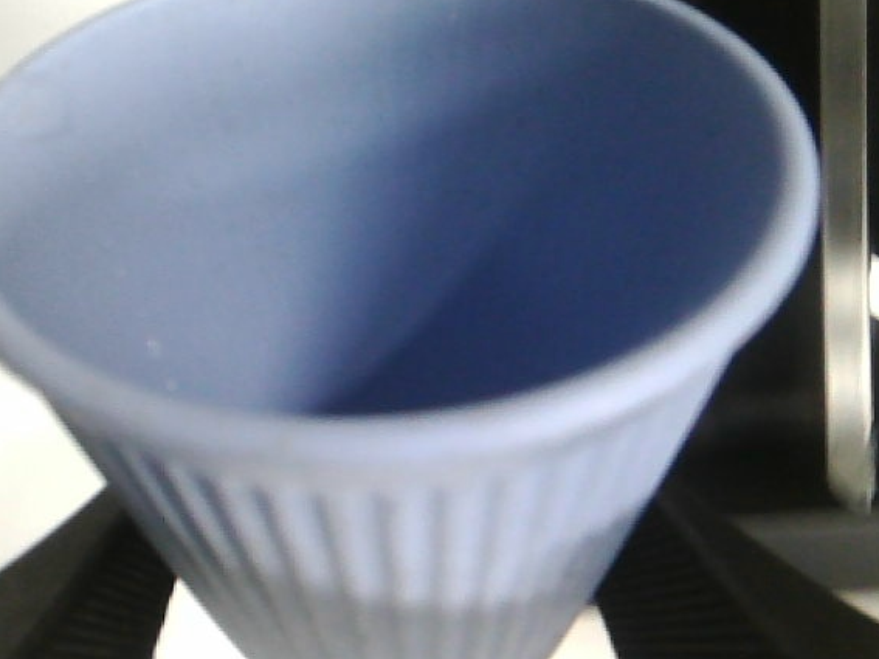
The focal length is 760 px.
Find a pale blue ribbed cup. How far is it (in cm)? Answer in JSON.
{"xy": [383, 256], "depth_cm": 13.4}
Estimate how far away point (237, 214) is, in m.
0.119
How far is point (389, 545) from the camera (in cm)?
6.2
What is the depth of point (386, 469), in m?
0.052
